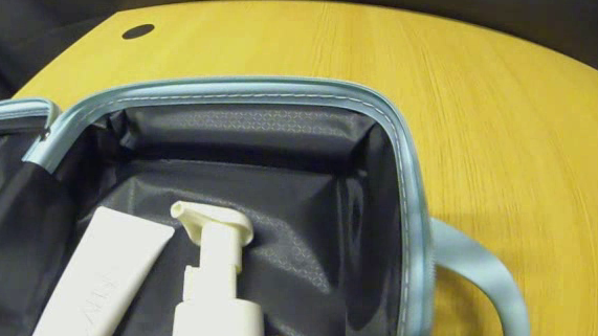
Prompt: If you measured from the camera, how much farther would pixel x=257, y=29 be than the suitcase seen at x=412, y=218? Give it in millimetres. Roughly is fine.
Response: 284 mm

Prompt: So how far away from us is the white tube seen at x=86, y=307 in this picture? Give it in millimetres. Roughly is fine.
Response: 144 mm

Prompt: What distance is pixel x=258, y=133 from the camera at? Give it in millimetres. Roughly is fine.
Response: 217 mm

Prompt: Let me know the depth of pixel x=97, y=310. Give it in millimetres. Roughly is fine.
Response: 145 mm

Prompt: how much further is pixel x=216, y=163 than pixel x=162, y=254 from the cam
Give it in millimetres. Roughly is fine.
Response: 49 mm

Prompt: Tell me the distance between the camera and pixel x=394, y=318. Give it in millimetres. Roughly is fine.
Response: 118 mm

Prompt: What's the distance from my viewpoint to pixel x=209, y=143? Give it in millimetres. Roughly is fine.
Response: 223 mm

